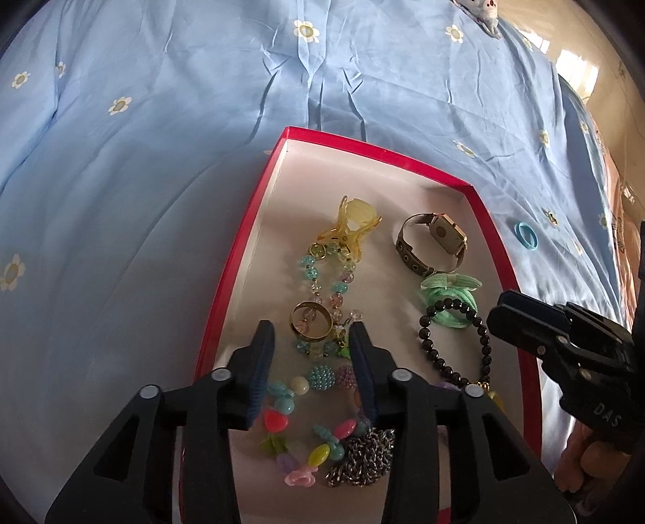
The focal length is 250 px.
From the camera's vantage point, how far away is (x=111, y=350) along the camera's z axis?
0.099 meters

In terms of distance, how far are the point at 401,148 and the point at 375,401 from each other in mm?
289

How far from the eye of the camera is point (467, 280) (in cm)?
14.8

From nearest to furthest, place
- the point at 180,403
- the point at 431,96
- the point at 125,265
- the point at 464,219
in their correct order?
the point at 180,403
the point at 125,265
the point at 464,219
the point at 431,96

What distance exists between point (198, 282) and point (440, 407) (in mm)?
131

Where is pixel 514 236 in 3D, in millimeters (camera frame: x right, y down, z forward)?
(251, -35, 231)

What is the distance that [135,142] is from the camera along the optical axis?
218 millimetres

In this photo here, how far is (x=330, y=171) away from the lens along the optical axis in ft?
0.716

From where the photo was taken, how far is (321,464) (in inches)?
3.56

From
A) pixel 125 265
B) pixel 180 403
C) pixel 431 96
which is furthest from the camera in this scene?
pixel 431 96

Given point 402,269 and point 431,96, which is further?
point 431,96

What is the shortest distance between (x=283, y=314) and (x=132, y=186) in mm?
189

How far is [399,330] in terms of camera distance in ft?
0.469

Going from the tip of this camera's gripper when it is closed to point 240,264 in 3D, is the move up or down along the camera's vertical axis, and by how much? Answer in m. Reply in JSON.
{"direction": "up", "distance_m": 0.035}

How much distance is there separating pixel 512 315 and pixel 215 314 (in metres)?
0.150

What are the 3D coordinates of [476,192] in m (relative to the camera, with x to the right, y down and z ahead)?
(0.181, -0.079, 0.220)

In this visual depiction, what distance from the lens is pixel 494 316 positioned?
0.109 metres

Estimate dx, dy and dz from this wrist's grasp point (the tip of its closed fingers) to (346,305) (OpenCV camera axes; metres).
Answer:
(0.021, -0.011, 0.015)

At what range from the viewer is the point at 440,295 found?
151 millimetres

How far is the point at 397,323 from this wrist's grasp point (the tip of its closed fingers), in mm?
56

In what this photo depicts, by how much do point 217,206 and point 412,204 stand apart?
6.73 inches

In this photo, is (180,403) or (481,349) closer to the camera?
(180,403)

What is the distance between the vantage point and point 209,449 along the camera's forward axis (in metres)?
0.046

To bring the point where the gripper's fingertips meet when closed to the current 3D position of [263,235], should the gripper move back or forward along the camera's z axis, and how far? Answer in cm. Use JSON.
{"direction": "forward", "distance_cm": 3.2}

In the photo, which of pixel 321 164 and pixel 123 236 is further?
pixel 321 164

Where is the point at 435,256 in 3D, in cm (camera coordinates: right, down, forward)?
(10.1, -0.6, 18.4)

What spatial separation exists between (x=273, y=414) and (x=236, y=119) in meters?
0.324
